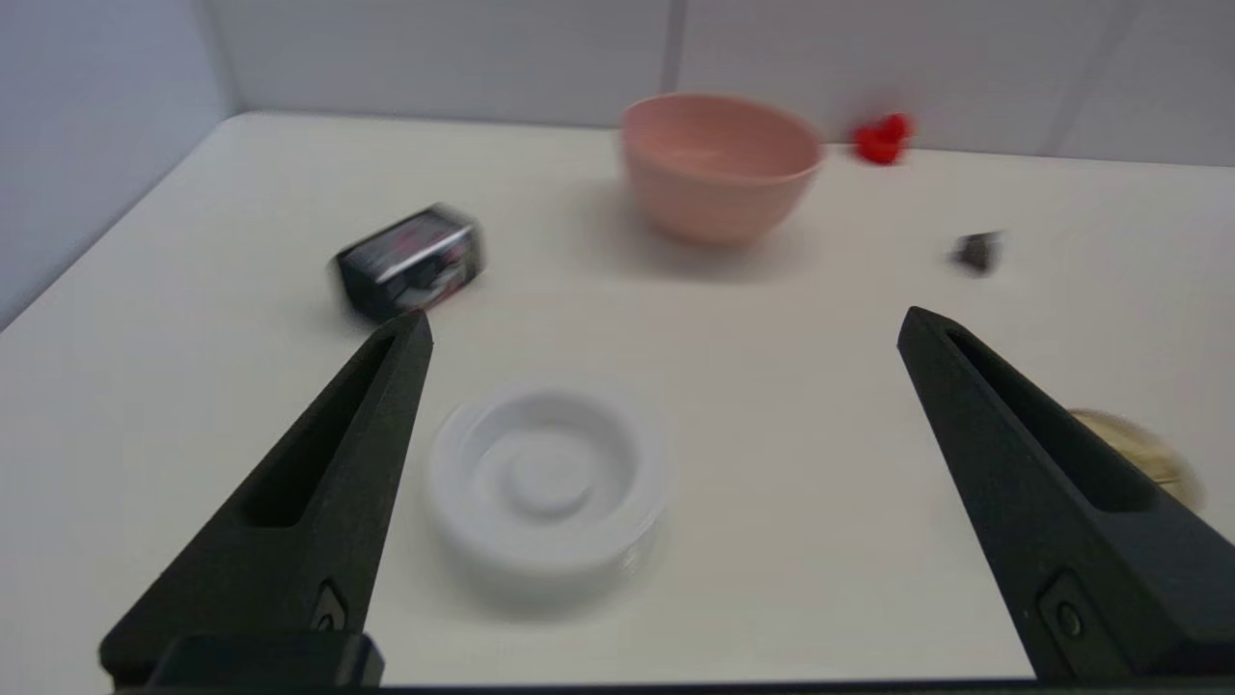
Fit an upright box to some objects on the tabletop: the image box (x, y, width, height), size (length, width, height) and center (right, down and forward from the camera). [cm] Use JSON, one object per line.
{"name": "white round plastic lid", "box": [427, 382, 241, 201], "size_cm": [9.7, 9.4, 3.3], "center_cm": [-3.1, 6.4, 27.7]}

